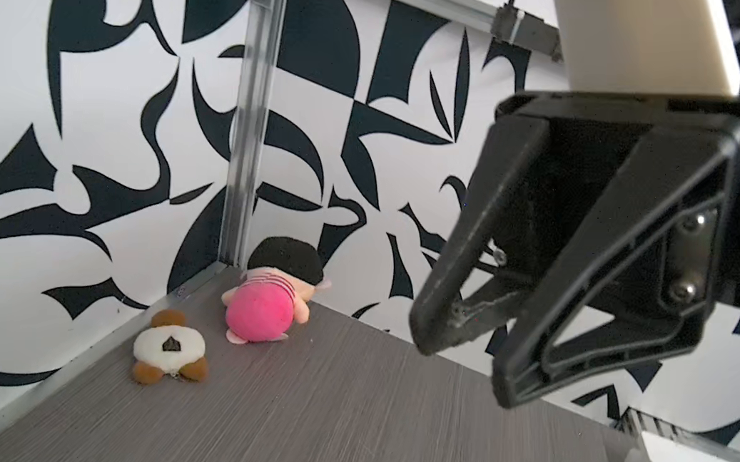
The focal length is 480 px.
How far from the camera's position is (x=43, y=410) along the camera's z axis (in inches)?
18.85

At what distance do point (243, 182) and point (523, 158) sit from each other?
0.72 m

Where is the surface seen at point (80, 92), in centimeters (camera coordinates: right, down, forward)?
(-27.5, -12.0, 49.3)

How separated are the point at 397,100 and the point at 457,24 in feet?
0.41

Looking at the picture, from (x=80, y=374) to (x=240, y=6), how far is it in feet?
1.58

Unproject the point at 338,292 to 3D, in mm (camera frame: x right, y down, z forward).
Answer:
(-52, 106, 849)

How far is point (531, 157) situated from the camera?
0.15 meters

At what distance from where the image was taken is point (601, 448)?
0.66m

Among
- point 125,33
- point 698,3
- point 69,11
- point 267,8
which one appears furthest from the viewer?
point 267,8

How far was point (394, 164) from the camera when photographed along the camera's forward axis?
0.76 metres

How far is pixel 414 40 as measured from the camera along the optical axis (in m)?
0.70

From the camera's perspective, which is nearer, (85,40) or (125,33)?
(85,40)

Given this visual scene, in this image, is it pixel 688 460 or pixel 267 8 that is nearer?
pixel 688 460

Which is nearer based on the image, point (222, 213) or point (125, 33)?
point (125, 33)

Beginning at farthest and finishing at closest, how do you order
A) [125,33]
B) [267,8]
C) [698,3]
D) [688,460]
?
1. [267,8]
2. [688,460]
3. [125,33]
4. [698,3]

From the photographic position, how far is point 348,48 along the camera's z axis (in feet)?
2.39

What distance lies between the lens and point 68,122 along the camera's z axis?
0.49 meters

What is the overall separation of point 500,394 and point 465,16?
62.6 cm

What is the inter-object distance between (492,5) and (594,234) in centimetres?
59.9

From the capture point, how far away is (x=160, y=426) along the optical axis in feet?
1.63

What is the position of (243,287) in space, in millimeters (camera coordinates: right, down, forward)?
(-169, 75, 658)

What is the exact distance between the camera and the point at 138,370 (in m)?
0.54

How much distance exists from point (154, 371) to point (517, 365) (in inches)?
20.83
